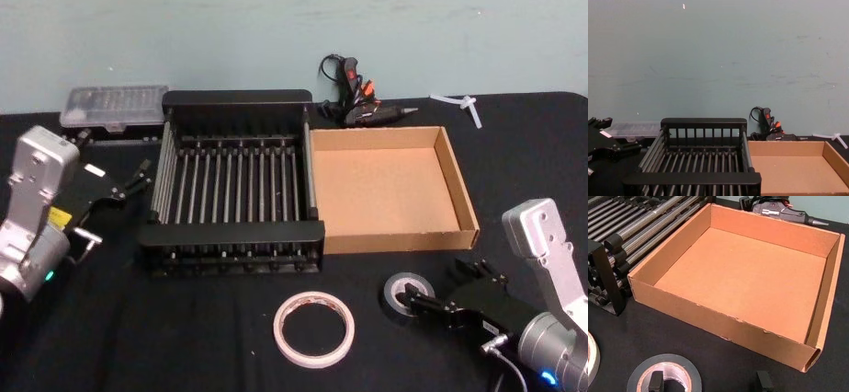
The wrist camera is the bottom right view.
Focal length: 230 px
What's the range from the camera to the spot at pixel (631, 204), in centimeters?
42.5 centimeters from the camera.

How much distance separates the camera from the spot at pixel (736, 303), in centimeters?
Roughly 27.4 centimeters.

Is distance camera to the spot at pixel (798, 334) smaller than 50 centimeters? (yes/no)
yes

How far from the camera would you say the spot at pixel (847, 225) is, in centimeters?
Depth: 41.9 centimeters.

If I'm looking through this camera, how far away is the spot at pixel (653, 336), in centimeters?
Close to 23.5 centimeters.

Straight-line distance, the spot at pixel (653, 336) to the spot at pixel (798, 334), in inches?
6.0 inches or so.

